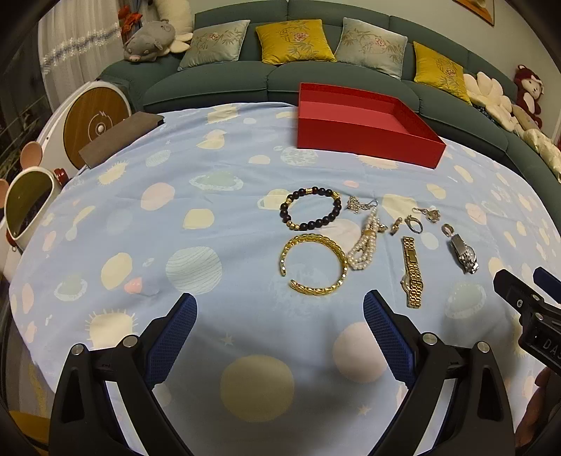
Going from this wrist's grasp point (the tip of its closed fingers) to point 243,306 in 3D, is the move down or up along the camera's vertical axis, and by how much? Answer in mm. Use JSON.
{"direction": "down", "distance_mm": 20}

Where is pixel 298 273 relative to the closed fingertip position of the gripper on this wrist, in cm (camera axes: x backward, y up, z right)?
(-4.8, 0.3, 1.5)

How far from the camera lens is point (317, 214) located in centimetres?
22.0

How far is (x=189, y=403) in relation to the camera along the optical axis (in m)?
0.111

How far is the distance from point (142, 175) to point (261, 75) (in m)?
0.813

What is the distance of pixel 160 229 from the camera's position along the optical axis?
206 millimetres

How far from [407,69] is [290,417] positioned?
1.599m

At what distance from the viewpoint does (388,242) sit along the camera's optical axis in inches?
7.79

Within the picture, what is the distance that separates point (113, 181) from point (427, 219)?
1.495 ft

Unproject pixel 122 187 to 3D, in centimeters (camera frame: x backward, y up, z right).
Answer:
(-25.3, 7.1, -23.6)

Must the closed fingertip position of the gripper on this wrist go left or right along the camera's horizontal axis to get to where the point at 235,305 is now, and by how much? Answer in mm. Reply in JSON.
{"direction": "left", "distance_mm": 36}

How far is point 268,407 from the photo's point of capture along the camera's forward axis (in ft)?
0.373

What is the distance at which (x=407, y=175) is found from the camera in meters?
0.266

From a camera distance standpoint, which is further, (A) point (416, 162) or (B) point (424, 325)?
(A) point (416, 162)

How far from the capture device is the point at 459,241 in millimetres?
181

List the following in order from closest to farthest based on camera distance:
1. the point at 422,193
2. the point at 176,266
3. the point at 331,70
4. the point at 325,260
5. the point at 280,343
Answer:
the point at 280,343, the point at 176,266, the point at 325,260, the point at 422,193, the point at 331,70

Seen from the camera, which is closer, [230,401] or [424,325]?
[230,401]

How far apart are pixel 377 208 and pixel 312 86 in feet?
1.138

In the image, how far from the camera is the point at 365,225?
8.25 inches

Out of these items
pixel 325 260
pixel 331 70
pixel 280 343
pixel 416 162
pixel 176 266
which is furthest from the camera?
pixel 331 70

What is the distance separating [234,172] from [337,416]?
0.276 meters

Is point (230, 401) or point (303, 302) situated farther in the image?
point (303, 302)

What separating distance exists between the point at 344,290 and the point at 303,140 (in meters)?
0.216

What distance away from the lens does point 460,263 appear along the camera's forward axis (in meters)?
0.178

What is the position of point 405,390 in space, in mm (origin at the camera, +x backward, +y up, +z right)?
(-112, -116, 94)

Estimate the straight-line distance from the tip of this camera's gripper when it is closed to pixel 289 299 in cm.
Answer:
3.8

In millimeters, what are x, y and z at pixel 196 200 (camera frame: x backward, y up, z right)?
(-232, 40, -97)
